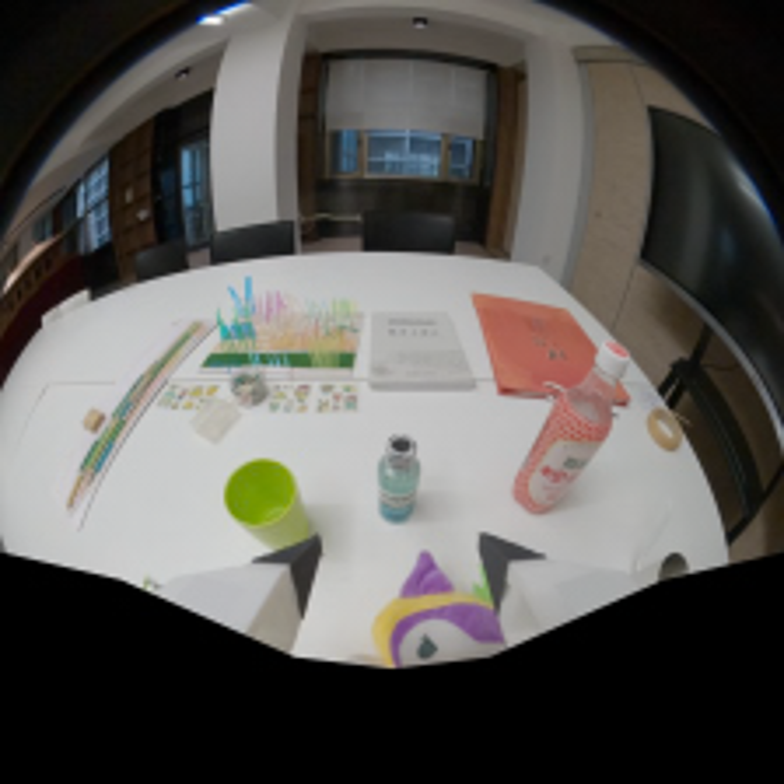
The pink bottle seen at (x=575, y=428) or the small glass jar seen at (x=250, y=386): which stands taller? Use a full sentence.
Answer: Of the pink bottle seen at (x=575, y=428) and the small glass jar seen at (x=250, y=386), the pink bottle is taller.
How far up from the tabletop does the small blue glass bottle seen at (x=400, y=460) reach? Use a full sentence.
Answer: As it sits, the small blue glass bottle seen at (x=400, y=460) is 11.9 centimetres tall.
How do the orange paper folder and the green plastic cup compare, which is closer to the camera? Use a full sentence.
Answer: Between the orange paper folder and the green plastic cup, the one closer to the camera is the green plastic cup.
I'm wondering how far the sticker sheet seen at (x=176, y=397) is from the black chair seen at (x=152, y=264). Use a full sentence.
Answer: Between the black chair seen at (x=152, y=264) and the sticker sheet seen at (x=176, y=397), the distance is 169.4 centimetres.
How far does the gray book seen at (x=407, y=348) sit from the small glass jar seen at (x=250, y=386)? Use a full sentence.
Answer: In the real scene, the small glass jar seen at (x=250, y=386) and the gray book seen at (x=407, y=348) are separated by 28.2 centimetres, point to point.
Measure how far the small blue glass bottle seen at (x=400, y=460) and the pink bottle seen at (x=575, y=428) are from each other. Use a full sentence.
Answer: In the real scene, the small blue glass bottle seen at (x=400, y=460) and the pink bottle seen at (x=575, y=428) are separated by 15.6 centimetres, point to point.
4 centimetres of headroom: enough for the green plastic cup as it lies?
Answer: no
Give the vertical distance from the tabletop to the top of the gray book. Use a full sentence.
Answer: Measured up from the tabletop, the highest point of the gray book is at 1.6 centimetres.
